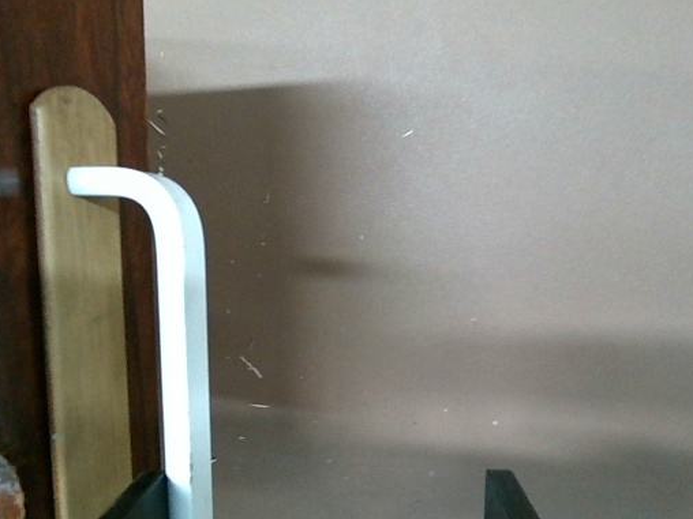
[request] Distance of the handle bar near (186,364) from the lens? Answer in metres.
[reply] 0.132 m
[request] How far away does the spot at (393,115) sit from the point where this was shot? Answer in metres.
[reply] 0.266 m
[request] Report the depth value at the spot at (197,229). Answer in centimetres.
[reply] 13.8 cm
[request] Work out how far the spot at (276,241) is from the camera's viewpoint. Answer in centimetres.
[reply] 28.7 cm
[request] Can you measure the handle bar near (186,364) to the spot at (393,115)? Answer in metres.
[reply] 0.178 m
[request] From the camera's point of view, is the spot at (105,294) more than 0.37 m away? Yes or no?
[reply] no
